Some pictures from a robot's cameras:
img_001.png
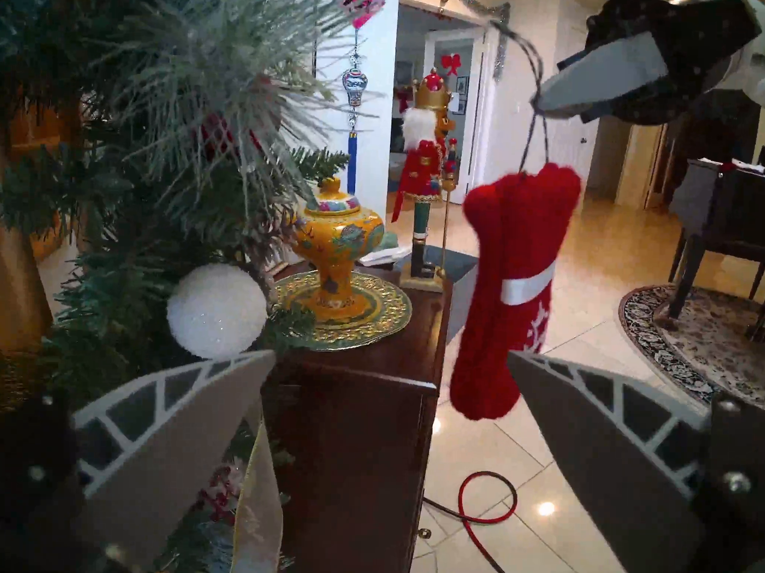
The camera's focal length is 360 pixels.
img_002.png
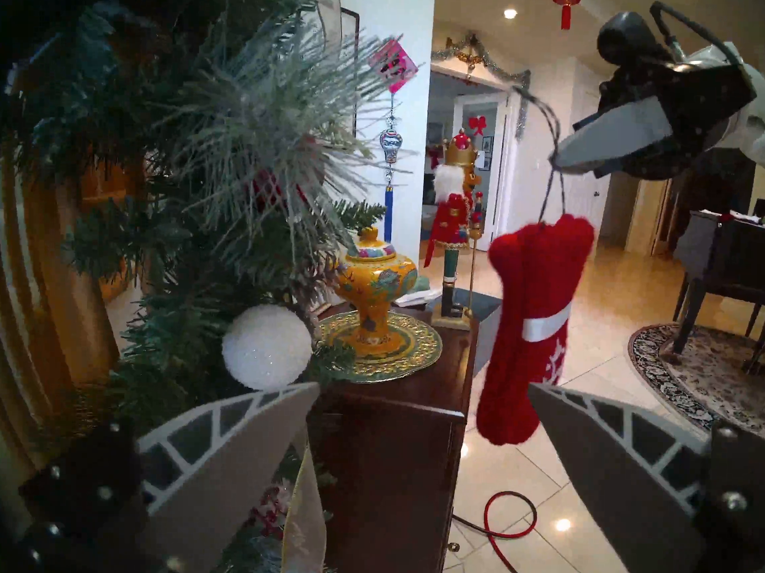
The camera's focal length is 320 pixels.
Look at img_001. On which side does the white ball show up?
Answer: Left.
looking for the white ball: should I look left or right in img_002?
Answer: Left.
